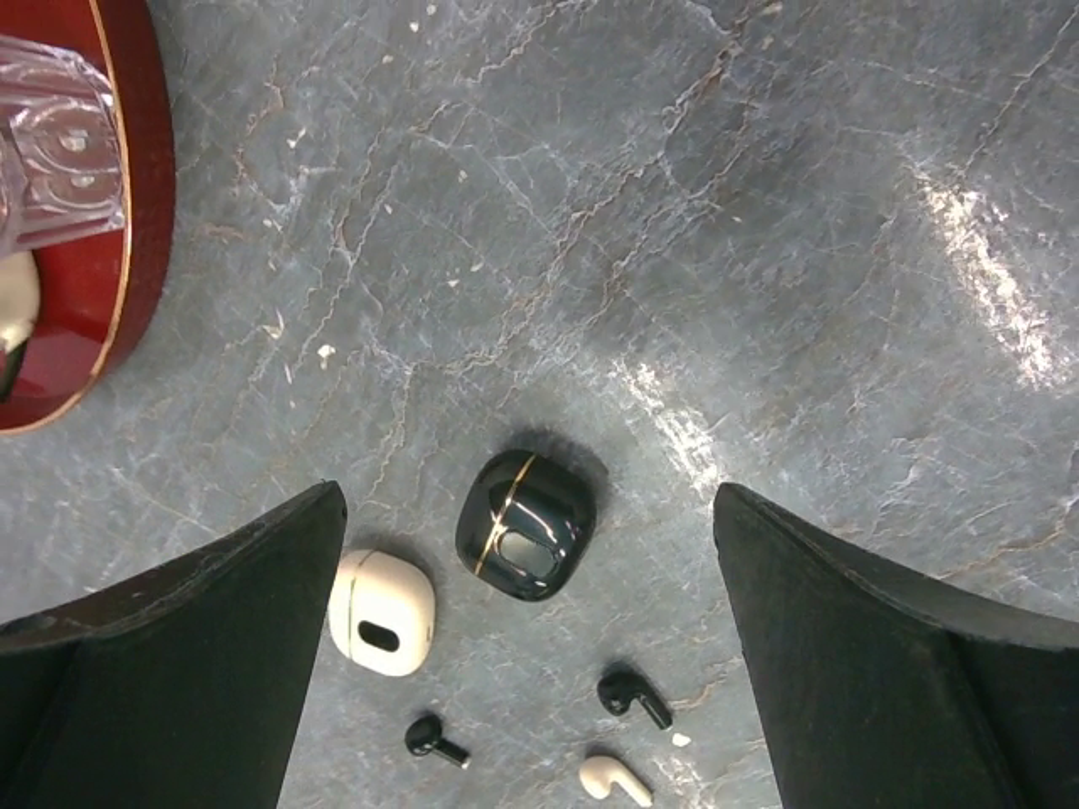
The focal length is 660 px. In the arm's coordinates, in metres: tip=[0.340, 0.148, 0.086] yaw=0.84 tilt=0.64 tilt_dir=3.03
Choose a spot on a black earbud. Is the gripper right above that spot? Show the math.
Black earbud: at (624, 686)
Where the gripper would land: (620, 396)
Offset right in the image ~ 0.007 m
Offset up in the image ~ -0.113 m
Image right, in the arm's axes = (cos(yaw), sin(yaw)) = (cos(0.84), sin(0.84)) = (0.667, 0.745)
Image up, in the arm's axes = (-sin(yaw), cos(yaw)) = (-0.745, 0.667)
Move = offset right * image right + offset up * image up = 0.007 * (0.667, 0.745) + (-0.113) * (-0.745, 0.667) = (0.089, -0.070) m
Target = tip + move = (0.340, 0.148) + (0.089, -0.070) = (0.429, 0.078) m
Length of the move = sqrt(0.089**2 + (-0.070)**2) = 0.113 m
Lined up (within 0.02 m)? 0.113 >= 0.02, so no
